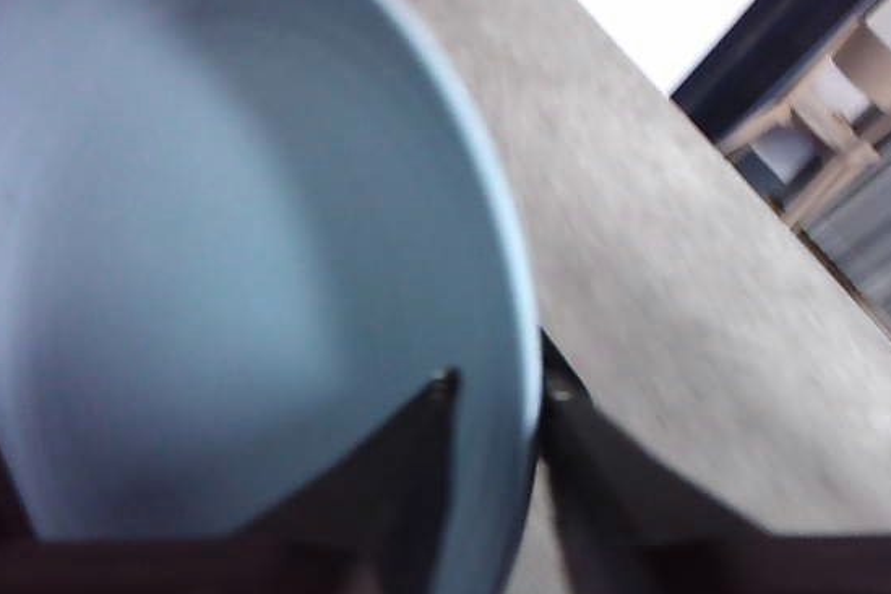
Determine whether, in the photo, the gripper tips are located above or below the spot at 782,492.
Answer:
above
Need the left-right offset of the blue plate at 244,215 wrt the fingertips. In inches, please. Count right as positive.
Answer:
-2.5
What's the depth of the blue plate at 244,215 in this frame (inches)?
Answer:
7.0
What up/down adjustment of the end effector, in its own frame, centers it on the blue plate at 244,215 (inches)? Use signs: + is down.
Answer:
-0.6
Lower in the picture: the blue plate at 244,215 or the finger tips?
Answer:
the finger tips
